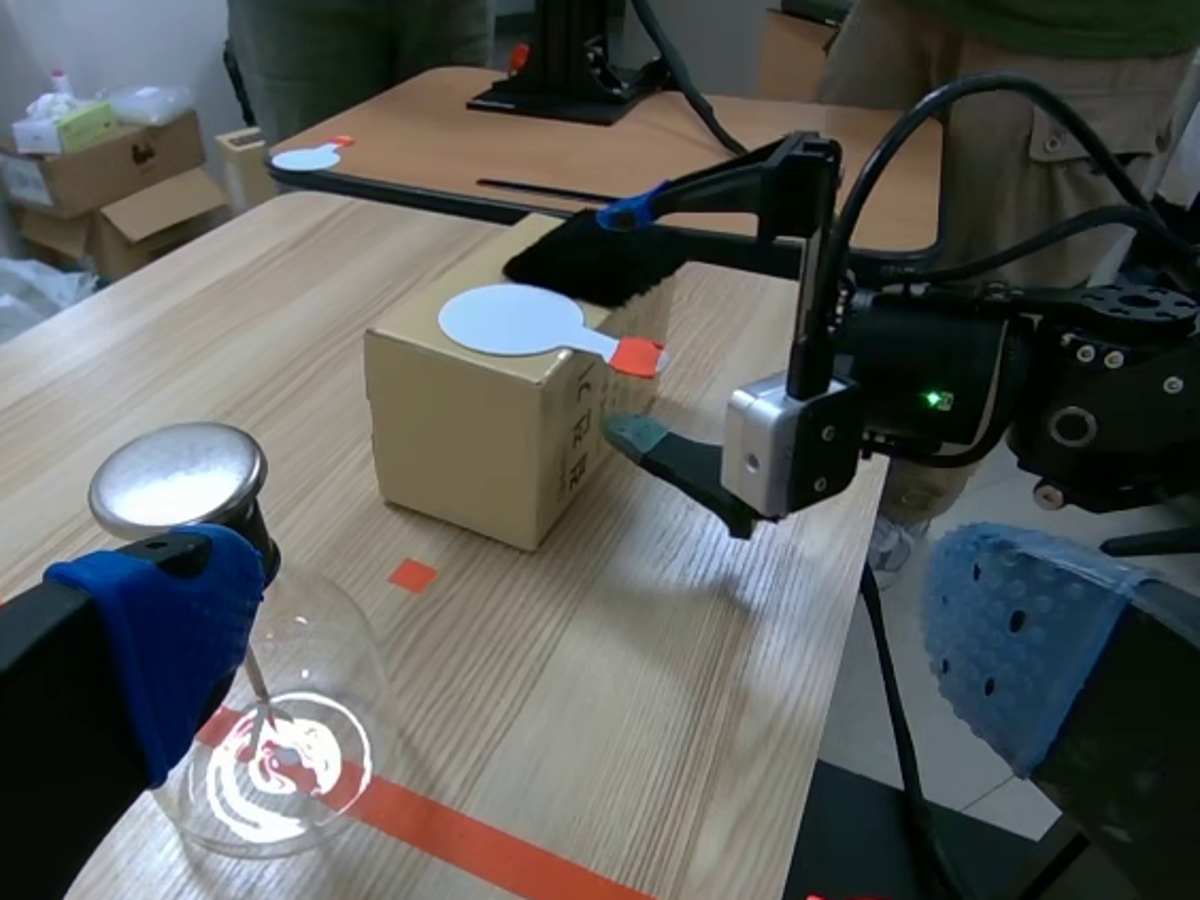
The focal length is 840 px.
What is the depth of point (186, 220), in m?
2.092
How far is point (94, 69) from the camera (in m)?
2.123
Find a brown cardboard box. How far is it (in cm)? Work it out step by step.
Location: (67, 186)
Opposite edges: (0, 186), (204, 154)
Span in pixels = sqrt((204 - 0)^2 + (186 - 154)^2) = 206 px
True span: about 49.8 cm
Depth = focal length * true span / span in pixels = 840 * 49.8 / 206 = 203.1 cm
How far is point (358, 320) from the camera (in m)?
0.618
